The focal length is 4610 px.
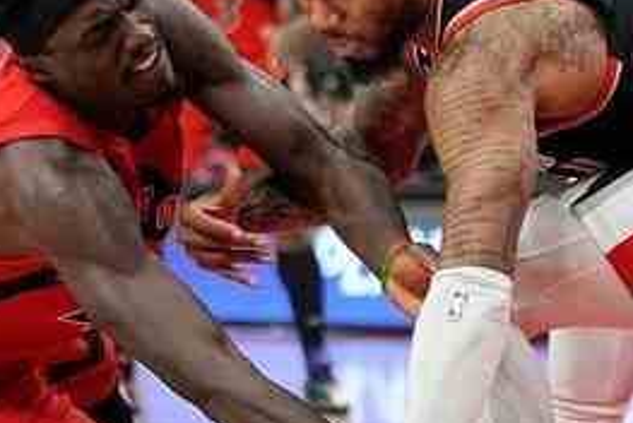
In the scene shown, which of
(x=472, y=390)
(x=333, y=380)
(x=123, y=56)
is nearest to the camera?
(x=472, y=390)

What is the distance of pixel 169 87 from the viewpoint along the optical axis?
8.32 m

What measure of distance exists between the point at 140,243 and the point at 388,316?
64.1 ft

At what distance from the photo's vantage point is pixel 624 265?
7.86 meters

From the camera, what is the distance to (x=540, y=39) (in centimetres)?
729

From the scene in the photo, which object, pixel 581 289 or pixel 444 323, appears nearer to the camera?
pixel 444 323

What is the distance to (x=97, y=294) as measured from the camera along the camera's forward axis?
24.7 feet

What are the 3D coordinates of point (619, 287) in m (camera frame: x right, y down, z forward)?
(0.53, 0.13, 8.10)

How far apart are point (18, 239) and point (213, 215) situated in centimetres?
79

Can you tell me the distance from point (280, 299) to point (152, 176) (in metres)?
19.0

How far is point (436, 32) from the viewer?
294 inches

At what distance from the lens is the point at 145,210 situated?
886 cm

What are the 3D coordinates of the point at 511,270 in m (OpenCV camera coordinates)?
(0.29, 0.09, 6.84)

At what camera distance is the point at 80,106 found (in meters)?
8.05

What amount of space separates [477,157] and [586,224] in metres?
1.14

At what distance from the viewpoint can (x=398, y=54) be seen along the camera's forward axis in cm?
788

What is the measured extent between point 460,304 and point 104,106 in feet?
4.89

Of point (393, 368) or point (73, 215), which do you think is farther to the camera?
point (393, 368)

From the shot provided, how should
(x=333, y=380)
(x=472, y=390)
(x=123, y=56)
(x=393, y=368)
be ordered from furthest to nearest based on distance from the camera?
(x=393, y=368)
(x=333, y=380)
(x=123, y=56)
(x=472, y=390)

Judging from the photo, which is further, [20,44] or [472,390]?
[20,44]

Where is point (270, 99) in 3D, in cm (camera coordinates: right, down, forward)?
(-9, -21, 867)

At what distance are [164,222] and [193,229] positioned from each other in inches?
18.9

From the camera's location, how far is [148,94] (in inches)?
321
